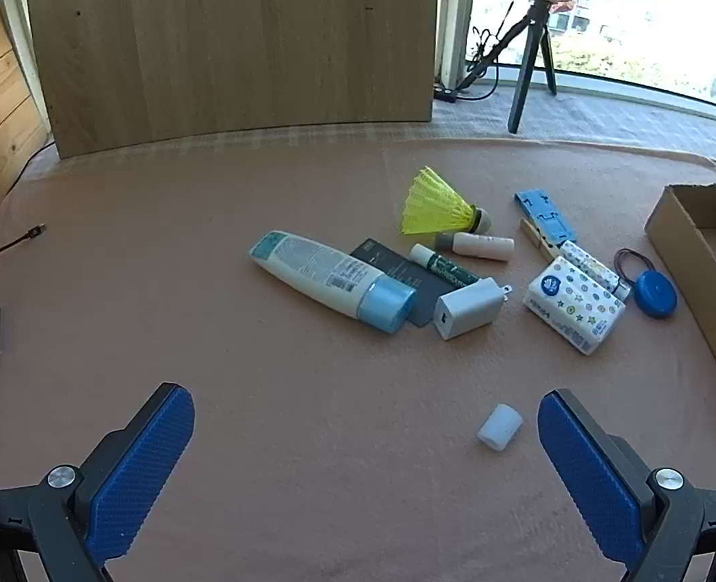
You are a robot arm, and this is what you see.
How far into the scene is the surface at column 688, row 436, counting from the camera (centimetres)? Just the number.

24.7

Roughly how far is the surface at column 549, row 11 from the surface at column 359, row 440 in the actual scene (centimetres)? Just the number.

57.0

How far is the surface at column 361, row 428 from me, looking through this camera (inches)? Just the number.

10.7

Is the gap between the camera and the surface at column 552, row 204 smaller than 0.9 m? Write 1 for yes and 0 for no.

1

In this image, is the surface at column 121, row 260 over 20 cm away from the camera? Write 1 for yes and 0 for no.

1

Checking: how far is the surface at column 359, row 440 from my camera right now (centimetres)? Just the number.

26.7

